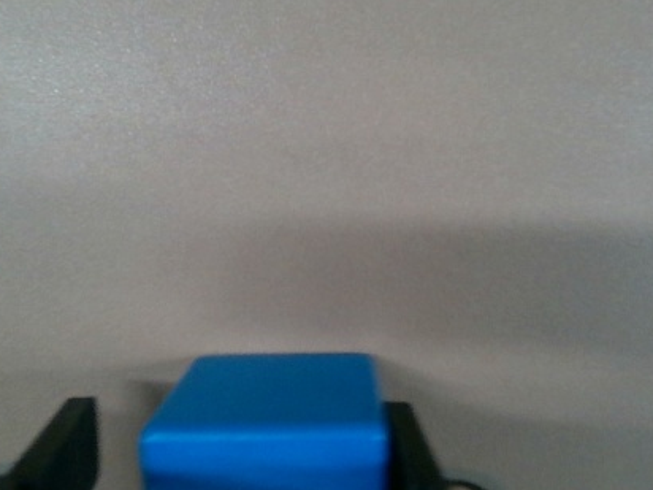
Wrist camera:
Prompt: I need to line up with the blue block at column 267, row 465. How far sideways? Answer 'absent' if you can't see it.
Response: 0.7 centimetres to the right.

